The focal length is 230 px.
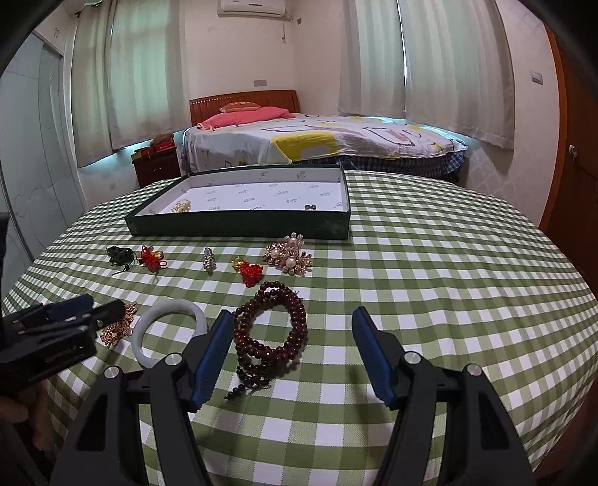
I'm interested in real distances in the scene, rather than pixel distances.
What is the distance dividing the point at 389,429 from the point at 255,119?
229.7 centimetres

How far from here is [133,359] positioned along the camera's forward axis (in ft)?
0.444

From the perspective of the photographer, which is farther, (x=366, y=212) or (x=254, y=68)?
(x=254, y=68)

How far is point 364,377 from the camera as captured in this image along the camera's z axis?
124 mm

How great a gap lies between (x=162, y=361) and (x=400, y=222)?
0.299 meters

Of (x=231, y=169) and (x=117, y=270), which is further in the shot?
(x=231, y=169)

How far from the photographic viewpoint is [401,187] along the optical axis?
0.392m

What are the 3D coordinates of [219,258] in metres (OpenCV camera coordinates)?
(-0.077, 0.001, 0.238)

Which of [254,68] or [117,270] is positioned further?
[254,68]

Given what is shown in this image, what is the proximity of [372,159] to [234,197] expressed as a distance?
1.993ft

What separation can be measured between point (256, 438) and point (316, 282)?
136 millimetres

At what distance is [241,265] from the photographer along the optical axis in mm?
209

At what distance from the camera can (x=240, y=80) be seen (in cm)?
204.2

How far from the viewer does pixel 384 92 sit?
1384 mm

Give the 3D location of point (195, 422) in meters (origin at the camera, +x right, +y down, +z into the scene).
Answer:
(-0.057, 0.098, 0.101)

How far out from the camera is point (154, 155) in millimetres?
1704

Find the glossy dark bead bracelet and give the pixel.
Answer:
(273,328)

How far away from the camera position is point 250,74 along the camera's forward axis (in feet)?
6.741

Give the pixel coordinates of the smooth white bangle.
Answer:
(168, 328)
